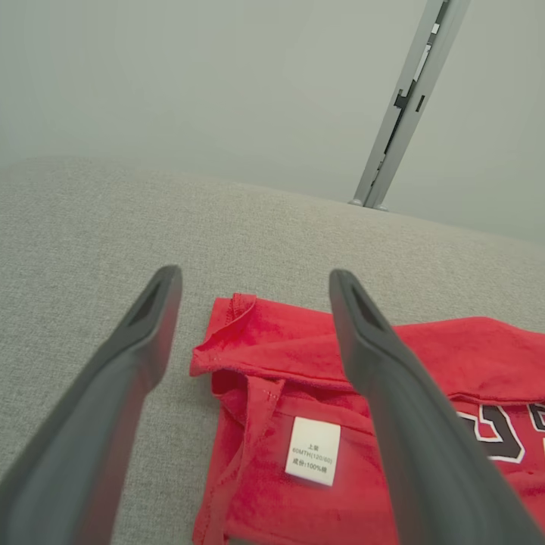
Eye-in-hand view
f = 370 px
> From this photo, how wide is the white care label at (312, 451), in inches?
1.0 inches wide.
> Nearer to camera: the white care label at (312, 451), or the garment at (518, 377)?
the white care label
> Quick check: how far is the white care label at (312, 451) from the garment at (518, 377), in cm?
It comes to 17.6 centimeters.
